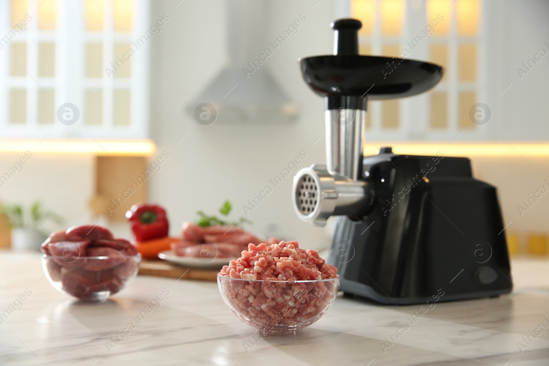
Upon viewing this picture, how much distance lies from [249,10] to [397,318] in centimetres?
237

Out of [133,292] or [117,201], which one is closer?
[133,292]

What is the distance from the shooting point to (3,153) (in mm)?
2854

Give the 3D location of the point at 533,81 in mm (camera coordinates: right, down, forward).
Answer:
(1228, -481, 2330)

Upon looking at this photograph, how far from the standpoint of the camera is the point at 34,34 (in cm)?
255

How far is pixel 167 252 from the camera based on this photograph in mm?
1316

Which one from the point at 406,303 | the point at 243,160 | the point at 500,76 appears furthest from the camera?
the point at 243,160

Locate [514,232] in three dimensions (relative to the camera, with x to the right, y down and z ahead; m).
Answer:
(1.29, 0.26, 2.64)

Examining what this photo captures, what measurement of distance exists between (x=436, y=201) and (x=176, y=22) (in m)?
2.36

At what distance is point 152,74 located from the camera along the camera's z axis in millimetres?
2828

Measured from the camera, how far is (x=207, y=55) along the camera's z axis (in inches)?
112

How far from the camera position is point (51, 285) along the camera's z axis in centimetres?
102

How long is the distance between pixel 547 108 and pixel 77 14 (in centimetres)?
235

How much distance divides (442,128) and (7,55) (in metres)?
2.25

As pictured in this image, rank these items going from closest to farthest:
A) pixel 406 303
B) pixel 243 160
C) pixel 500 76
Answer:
pixel 406 303 → pixel 500 76 → pixel 243 160

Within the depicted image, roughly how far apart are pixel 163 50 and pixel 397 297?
7.89 feet

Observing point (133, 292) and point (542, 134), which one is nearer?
point (133, 292)

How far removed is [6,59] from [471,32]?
7.74 ft

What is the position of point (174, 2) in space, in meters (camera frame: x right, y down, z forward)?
(-0.58, -1.04, 2.85)

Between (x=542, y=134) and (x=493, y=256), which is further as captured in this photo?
(x=542, y=134)

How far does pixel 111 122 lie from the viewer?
99.8 inches

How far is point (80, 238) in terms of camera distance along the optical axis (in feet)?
2.77

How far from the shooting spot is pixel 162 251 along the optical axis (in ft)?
4.68
